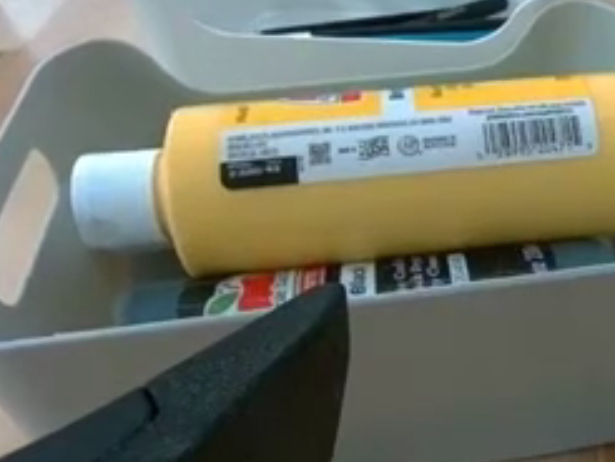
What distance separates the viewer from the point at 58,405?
203 millimetres

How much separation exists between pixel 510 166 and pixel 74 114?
5.81 inches

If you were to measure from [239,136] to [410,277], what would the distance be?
60 millimetres

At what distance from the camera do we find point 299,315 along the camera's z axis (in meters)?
0.10

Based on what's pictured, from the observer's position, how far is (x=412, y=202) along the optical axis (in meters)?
0.22

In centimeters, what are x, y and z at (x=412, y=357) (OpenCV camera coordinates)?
(2.6, 3.0, 19.7)

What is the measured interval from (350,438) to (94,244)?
0.09 metres

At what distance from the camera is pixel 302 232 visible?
0.23 m

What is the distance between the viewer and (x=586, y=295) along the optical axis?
181 millimetres

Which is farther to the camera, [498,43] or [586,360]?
[498,43]

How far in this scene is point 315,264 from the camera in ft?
0.77

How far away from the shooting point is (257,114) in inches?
9.23

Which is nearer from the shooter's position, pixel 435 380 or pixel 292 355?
pixel 292 355

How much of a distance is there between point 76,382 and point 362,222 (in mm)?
79

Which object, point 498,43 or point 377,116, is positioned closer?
point 377,116

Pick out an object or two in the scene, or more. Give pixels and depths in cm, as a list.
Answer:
- yellow plastic paint bottle (407, 166): 21.9 cm
- pale grey plastic bin (520, 330): 19.0 cm

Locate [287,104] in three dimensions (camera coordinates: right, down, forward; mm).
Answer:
(-5, -36, 237)

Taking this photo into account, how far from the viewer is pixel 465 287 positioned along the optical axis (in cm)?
18.0
